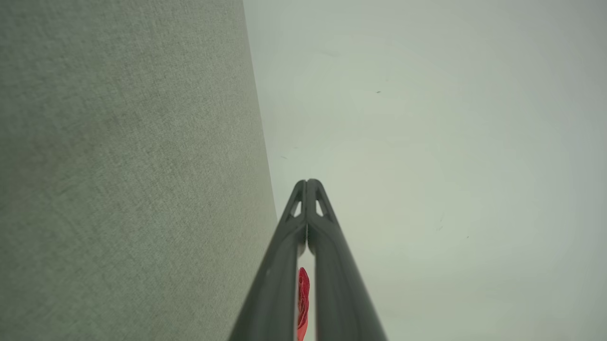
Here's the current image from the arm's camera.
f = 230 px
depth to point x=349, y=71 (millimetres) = 462
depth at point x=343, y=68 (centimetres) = 46
